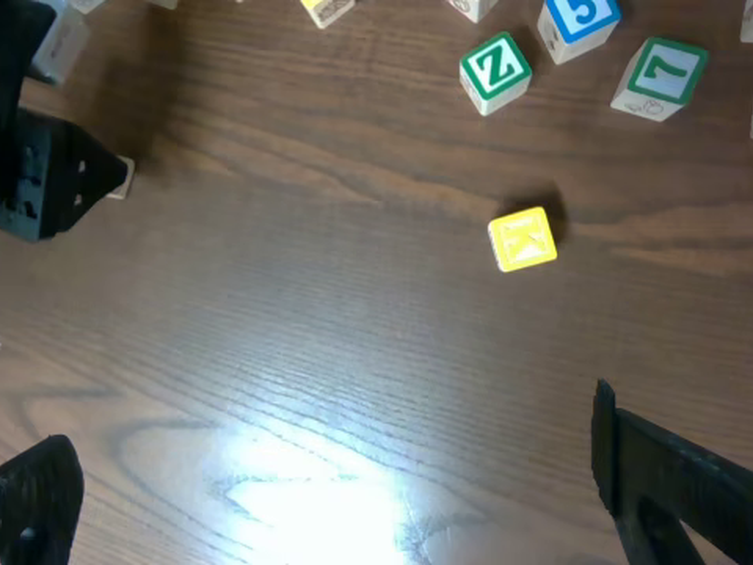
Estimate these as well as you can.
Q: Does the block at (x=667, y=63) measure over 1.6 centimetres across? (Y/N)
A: Y.
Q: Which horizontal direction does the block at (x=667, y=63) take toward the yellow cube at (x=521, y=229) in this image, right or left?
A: Left.
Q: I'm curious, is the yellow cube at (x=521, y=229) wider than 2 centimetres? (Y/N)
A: Y.
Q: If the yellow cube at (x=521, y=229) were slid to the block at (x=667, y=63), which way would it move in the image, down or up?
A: Up.
